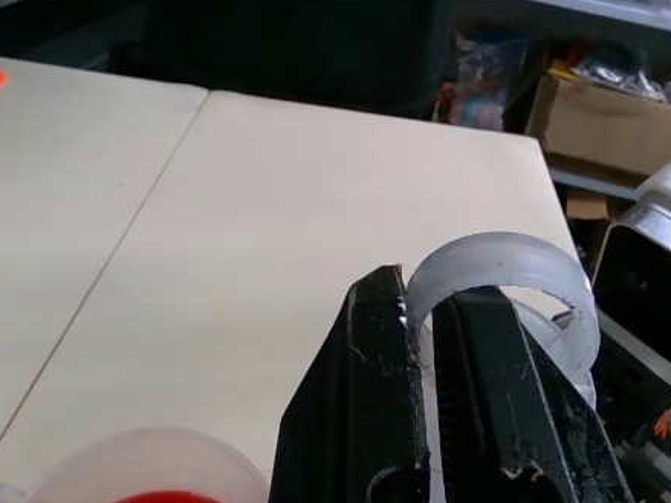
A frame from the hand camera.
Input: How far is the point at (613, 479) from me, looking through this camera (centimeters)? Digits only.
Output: 6.2
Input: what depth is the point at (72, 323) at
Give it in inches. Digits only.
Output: 16.3
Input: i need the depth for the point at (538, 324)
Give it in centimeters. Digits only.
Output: 8.8
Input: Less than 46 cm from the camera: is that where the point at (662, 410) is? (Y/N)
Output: Y
